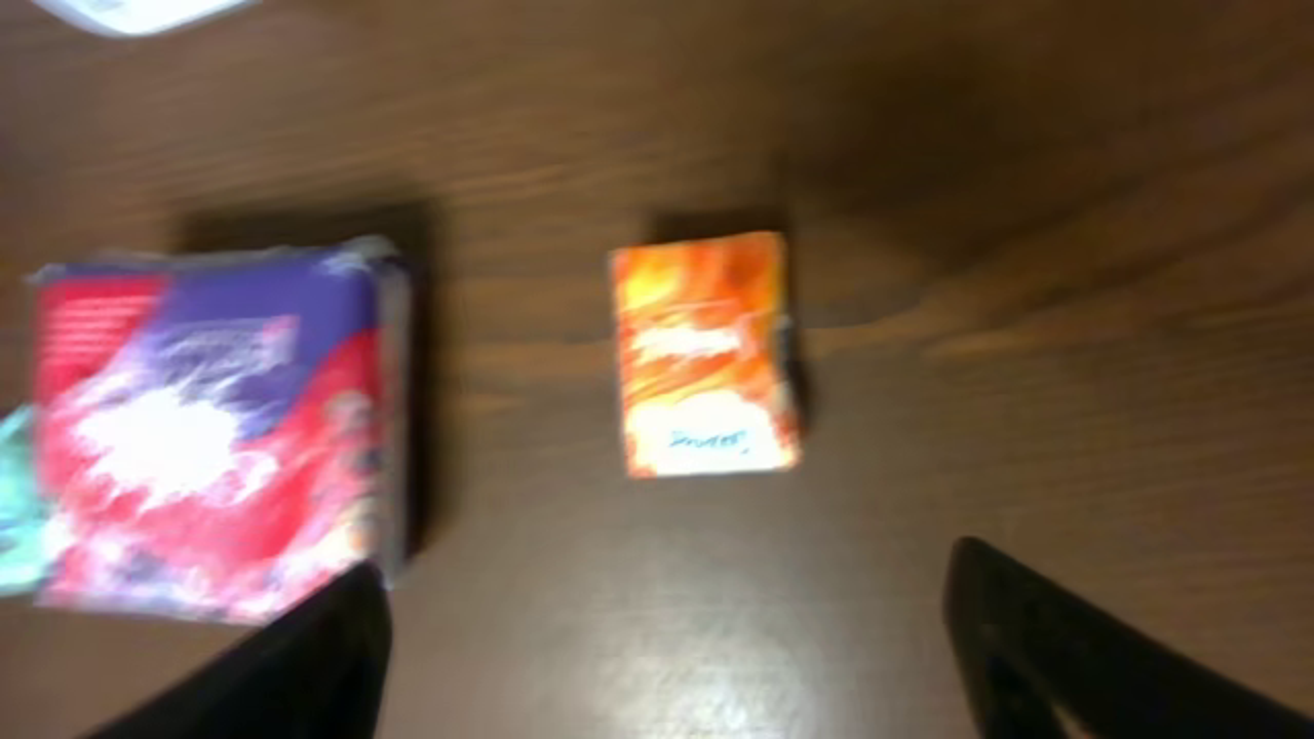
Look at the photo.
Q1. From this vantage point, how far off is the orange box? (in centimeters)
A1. Approximately 19.9 cm.

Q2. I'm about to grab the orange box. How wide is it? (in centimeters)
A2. The orange box: about 4.9 cm.

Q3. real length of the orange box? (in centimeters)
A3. Maybe 7.0 cm.

